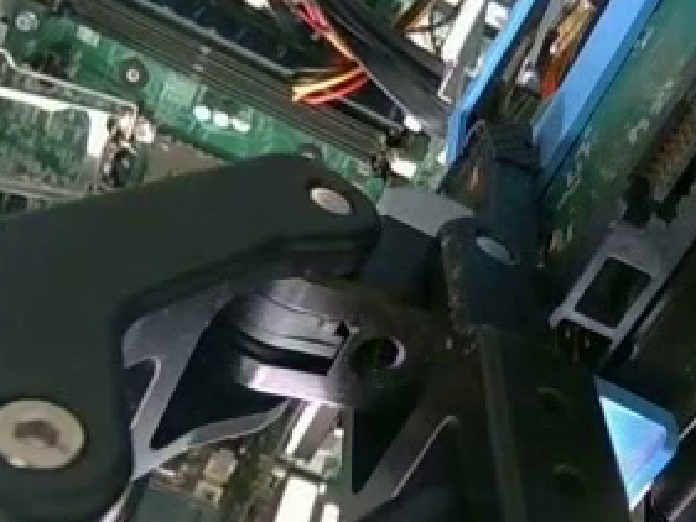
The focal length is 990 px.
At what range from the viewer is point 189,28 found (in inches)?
15.09

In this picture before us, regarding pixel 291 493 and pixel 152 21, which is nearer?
pixel 152 21

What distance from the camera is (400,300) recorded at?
114mm

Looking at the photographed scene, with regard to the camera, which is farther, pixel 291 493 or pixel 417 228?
pixel 291 493

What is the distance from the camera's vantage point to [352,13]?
31.6 cm

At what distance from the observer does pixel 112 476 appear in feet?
0.229

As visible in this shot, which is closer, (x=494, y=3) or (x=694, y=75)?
(x=694, y=75)

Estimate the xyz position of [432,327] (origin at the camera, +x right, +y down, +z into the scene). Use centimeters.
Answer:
(1.0, 0.7, 11.0)

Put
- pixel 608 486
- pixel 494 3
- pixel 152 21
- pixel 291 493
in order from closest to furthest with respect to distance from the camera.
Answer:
pixel 608 486, pixel 494 3, pixel 152 21, pixel 291 493

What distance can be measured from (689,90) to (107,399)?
7.3 centimetres

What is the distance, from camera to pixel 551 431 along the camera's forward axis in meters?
0.084

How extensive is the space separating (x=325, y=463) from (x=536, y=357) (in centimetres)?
42.1

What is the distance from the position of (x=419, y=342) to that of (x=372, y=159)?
29.5cm

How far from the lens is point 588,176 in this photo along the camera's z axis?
0.130 m

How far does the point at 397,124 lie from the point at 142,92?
4.17 inches

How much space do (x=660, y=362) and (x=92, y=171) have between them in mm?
345

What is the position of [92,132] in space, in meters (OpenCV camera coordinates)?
(-0.100, -0.052, 0.420)

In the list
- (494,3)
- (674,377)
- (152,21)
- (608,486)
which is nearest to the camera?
(608,486)

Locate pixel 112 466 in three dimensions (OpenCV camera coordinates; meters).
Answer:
(-0.016, 0.014, 0.070)

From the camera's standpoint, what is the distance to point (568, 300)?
120mm

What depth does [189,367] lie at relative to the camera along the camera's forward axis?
107 mm

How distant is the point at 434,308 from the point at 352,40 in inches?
8.38

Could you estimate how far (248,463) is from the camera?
1.611 feet
